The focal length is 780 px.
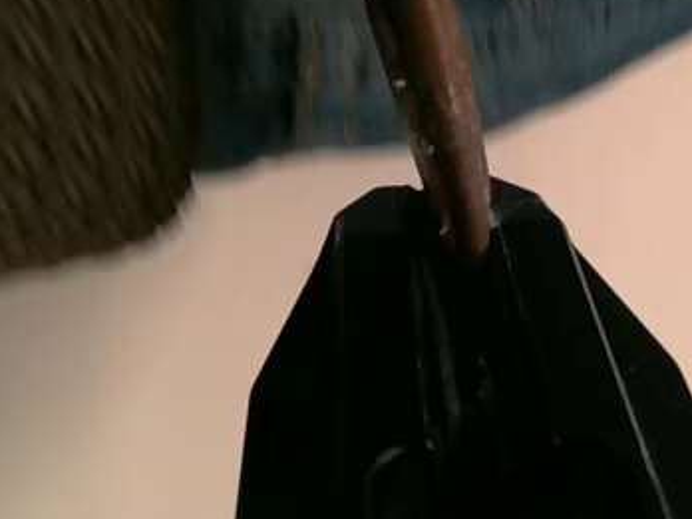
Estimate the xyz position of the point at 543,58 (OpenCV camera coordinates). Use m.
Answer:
(0.048, -0.048, 0.184)

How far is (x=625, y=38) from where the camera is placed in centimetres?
20.2

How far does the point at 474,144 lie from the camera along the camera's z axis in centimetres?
6.7

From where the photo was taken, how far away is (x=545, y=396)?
0.202ft

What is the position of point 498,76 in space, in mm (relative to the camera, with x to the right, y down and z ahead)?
(35, -42, 177)

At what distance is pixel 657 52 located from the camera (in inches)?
8.59

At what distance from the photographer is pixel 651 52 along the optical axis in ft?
0.707

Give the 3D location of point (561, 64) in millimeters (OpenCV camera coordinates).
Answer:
(53, -48, 189)

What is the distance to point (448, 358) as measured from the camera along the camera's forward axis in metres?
0.069

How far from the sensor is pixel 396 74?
0.211 feet

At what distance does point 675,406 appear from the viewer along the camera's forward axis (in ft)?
0.203

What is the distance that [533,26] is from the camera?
179 mm
